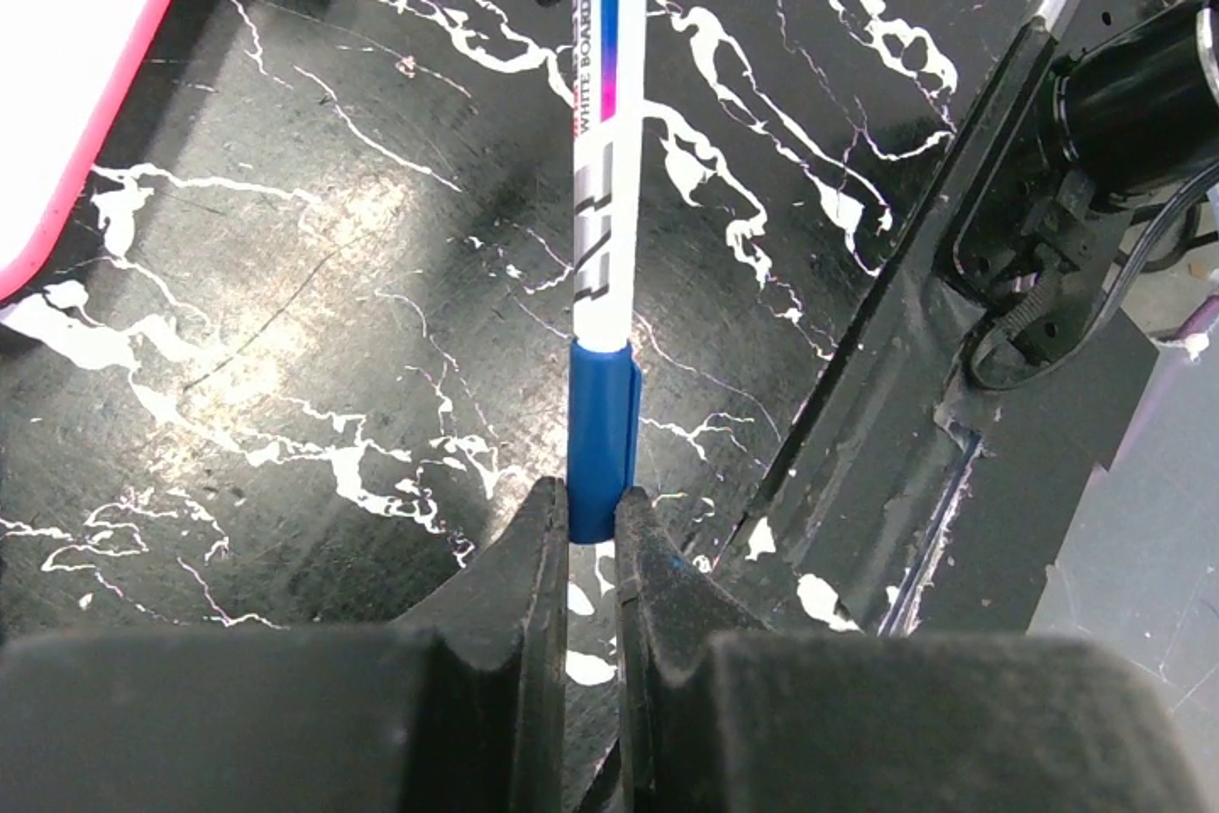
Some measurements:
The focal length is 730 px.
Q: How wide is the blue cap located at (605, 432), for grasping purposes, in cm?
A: 1.3 cm
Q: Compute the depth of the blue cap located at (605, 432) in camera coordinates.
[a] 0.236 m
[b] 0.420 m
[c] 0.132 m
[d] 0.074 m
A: c
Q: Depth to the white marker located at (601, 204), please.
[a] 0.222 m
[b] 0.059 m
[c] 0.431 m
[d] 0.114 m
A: d
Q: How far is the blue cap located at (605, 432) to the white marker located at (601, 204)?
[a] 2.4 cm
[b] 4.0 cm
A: b
